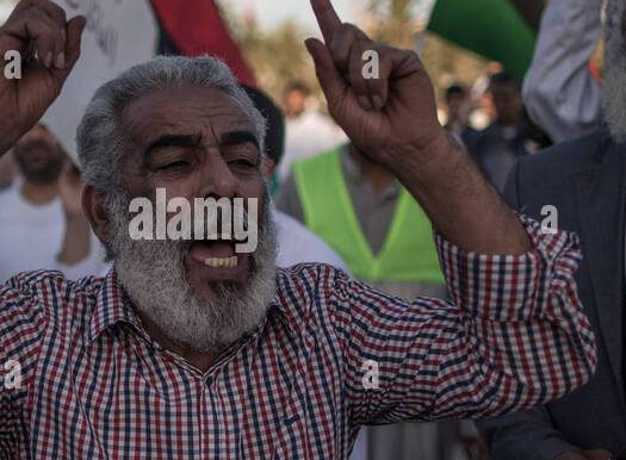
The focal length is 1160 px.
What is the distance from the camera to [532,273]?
1920mm

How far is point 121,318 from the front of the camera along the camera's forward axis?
2.00m

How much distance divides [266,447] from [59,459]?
1.17 ft

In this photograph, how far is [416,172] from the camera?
190 centimetres

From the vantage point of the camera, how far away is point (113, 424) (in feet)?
6.37

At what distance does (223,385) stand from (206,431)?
0.09m

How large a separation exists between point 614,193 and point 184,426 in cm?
125

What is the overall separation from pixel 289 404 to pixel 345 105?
0.53 m

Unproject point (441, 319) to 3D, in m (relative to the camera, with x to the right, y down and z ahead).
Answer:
(0.22, 0.16, 2.05)

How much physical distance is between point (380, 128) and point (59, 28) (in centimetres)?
55

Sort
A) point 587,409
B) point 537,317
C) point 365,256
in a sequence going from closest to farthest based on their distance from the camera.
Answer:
point 537,317
point 587,409
point 365,256

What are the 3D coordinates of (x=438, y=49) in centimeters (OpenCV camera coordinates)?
(445, -649, 4298)

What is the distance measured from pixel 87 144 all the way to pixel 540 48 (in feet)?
5.82

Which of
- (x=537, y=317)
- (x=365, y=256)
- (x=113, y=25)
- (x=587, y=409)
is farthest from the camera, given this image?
(x=365, y=256)

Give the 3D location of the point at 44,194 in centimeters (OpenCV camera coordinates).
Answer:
(-144, -19, 616)

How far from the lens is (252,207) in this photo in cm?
203

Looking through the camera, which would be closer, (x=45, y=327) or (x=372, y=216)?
(x=45, y=327)

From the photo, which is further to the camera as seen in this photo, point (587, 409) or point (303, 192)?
point (303, 192)

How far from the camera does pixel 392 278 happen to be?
495 cm

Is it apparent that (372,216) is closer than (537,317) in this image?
No

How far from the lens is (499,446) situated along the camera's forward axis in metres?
2.67

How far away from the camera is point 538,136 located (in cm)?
551

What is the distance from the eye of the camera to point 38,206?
611cm
